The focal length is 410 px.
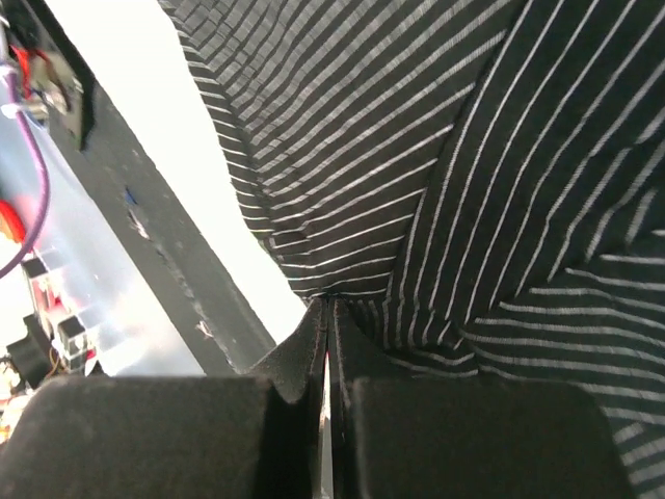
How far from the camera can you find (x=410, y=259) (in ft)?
0.379

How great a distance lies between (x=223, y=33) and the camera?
5.28 inches

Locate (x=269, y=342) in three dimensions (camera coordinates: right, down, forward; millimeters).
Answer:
(-32, 45, 209)

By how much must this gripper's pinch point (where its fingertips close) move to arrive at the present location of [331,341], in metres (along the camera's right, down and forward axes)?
(0.001, 0.003, -0.046)

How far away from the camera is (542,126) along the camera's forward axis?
0.082 metres

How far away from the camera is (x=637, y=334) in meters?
0.084

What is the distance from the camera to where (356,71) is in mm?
107

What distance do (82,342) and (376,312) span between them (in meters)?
0.668

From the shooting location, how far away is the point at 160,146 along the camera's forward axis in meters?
0.201

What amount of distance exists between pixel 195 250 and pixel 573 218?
0.187 meters

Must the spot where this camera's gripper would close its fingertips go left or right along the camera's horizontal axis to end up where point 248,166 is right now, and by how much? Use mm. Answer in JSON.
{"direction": "left", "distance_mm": 30}

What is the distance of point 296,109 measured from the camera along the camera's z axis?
0.126m

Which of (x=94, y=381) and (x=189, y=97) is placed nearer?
(x=94, y=381)

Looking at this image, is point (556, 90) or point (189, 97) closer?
point (556, 90)

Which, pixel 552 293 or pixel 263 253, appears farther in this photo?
pixel 263 253

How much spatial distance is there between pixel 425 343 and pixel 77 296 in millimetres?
546

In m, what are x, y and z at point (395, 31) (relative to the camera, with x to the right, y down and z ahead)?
(0.015, -0.052, 0.095)

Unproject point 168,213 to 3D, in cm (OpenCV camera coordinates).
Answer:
(-9.1, -2.3, 22.7)

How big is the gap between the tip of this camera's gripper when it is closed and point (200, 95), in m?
0.094

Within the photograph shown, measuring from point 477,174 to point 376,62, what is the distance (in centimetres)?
3.8

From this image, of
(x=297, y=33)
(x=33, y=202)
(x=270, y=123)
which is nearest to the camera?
(x=297, y=33)

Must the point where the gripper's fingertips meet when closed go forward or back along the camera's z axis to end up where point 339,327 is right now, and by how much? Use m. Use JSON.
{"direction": "back", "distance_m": 0.039}

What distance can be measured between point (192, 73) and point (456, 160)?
0.109 m

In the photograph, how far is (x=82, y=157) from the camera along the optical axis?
288mm

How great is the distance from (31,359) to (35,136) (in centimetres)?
63.4

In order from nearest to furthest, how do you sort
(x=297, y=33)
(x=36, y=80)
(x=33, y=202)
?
(x=297, y=33), (x=36, y=80), (x=33, y=202)

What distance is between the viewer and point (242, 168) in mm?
155
